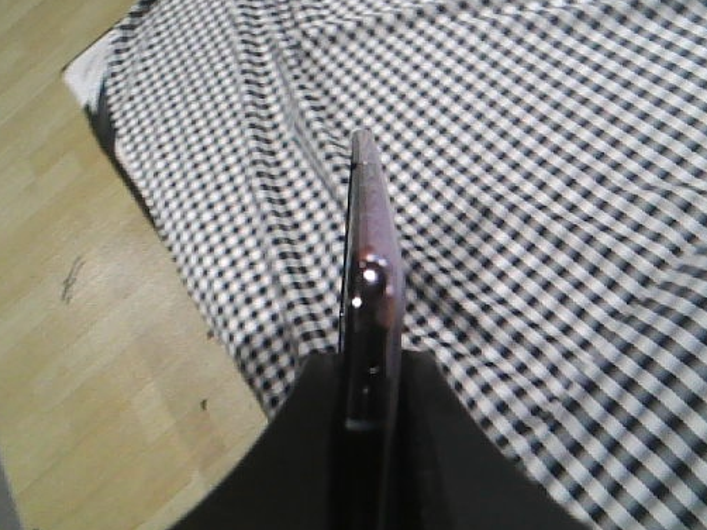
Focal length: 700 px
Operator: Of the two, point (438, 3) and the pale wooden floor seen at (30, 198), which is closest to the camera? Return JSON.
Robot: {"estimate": "point (438, 3)"}
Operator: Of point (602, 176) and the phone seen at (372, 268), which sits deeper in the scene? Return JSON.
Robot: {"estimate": "point (602, 176)"}
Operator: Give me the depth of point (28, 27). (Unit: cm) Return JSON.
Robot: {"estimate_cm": 250.9}
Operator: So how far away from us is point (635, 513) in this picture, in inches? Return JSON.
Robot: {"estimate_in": 17.9}
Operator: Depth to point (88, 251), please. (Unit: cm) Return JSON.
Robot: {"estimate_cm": 176.8}
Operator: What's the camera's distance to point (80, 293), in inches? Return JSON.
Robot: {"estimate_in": 67.2}
